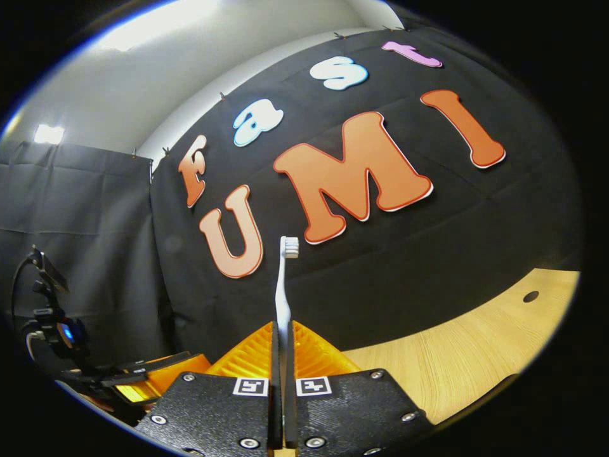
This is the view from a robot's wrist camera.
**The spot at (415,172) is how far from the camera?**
0.392 meters

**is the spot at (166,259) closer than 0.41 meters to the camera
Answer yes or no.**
no

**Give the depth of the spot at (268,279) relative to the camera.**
0.572 meters

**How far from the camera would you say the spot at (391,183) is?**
0.417 meters

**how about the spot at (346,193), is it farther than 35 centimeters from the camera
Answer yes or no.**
yes

